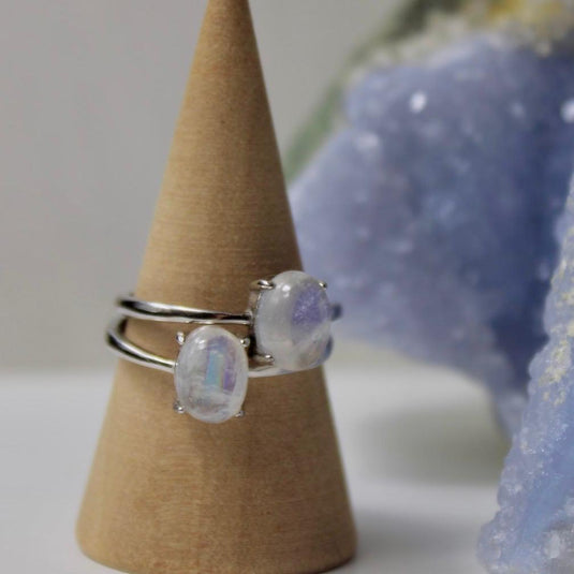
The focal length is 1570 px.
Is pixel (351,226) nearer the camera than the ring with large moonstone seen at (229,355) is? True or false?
False

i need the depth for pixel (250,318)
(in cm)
13.9 cm

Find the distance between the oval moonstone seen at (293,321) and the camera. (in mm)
137 mm

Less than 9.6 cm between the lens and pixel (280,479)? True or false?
False

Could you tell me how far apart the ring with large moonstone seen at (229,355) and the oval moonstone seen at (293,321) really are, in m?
0.007 m

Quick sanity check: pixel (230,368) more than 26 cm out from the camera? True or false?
False

